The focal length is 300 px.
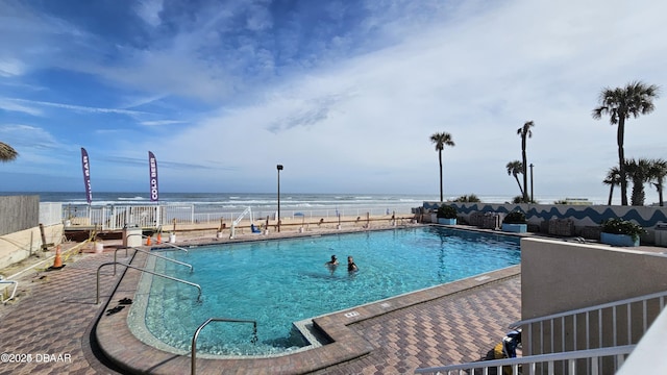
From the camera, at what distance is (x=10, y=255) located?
29.7 feet

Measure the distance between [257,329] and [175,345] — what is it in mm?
1633

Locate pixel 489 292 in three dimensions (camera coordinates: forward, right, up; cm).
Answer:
(769, 401, -270)

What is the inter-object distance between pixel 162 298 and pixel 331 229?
458 inches

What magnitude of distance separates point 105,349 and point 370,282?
22.9 ft

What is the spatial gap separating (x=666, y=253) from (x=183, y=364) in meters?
5.85

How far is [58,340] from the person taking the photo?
4945 mm

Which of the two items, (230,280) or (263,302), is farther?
(230,280)

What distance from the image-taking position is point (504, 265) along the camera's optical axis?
11.8 m

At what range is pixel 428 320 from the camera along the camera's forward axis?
592 cm

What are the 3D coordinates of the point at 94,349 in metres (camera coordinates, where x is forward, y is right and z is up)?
(4.75, -3.80, -2.58)

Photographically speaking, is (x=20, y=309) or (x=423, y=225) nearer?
(x=20, y=309)

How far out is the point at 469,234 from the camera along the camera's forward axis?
1861 cm

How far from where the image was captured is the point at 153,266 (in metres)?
10.5

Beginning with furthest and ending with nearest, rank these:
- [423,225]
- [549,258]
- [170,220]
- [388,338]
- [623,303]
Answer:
[423,225] > [170,220] > [388,338] > [549,258] > [623,303]

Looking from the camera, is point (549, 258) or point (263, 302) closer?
point (549, 258)

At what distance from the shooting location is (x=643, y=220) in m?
14.9

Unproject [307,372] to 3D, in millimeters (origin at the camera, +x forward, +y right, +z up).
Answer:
(4168, -356, -2581)

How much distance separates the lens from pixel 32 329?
525 cm

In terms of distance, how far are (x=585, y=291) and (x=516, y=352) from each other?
67.9 inches

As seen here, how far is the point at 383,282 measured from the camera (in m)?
9.73

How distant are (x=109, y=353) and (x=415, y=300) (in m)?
5.78

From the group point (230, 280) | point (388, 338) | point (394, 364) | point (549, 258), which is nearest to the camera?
point (549, 258)
